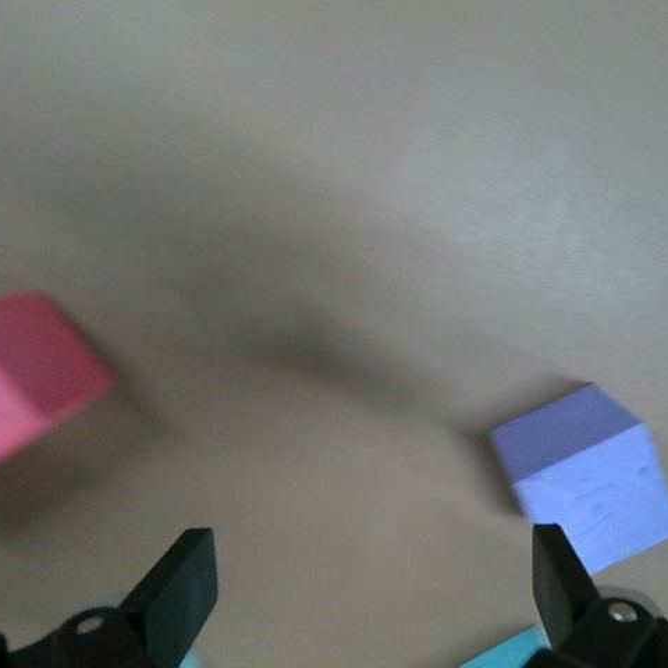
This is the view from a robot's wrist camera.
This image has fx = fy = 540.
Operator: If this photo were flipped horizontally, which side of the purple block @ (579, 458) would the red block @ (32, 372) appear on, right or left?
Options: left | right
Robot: right
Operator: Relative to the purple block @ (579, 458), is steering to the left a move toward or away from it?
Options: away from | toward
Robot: away from
